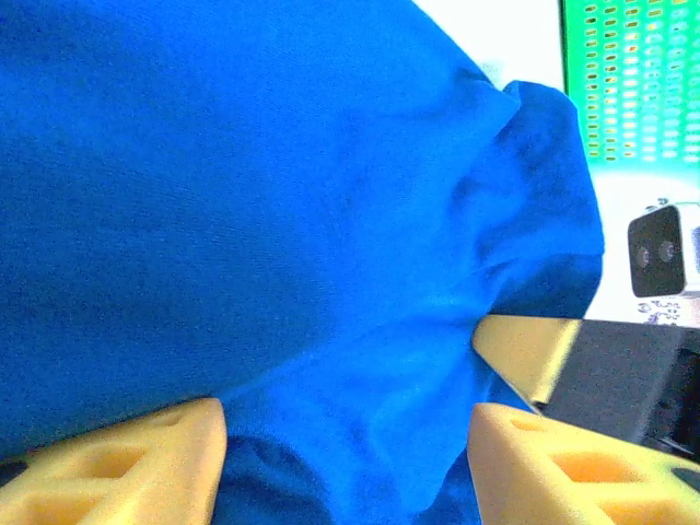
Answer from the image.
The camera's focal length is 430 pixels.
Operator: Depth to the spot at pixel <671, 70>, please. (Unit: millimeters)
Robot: About 269 millimeters
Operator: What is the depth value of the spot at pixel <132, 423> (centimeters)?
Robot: About 7.8 centimeters
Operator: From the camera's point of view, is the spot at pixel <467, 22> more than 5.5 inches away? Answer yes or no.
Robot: Yes
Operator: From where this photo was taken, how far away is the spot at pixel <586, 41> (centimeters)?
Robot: About 29.5 centimeters
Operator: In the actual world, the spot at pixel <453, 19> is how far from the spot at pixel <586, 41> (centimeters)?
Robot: About 17.2 centimeters
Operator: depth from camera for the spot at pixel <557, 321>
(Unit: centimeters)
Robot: About 15.5 centimeters
